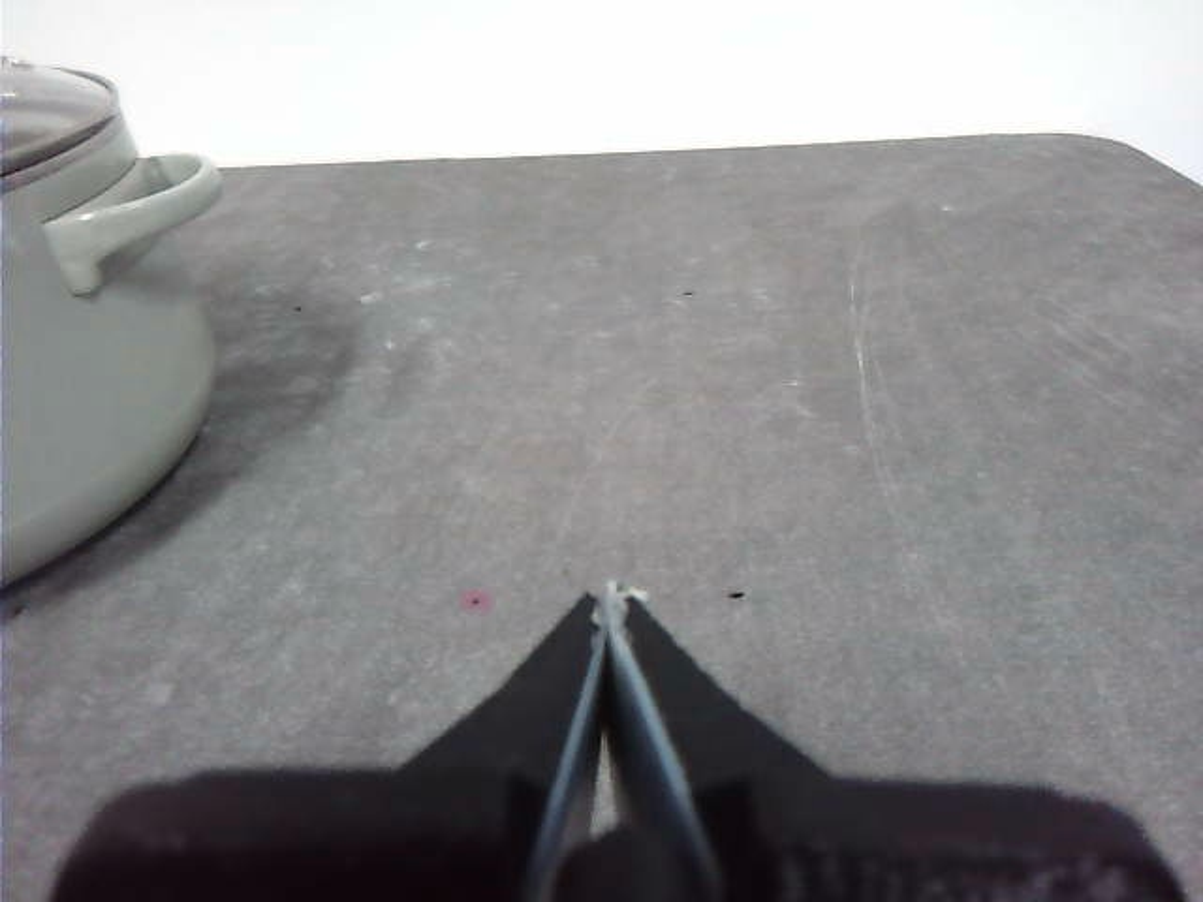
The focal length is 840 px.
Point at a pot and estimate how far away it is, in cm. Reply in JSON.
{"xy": [106, 361], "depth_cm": 29.2}
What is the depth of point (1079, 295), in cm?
46.4
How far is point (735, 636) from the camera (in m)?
0.28
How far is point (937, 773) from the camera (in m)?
0.23
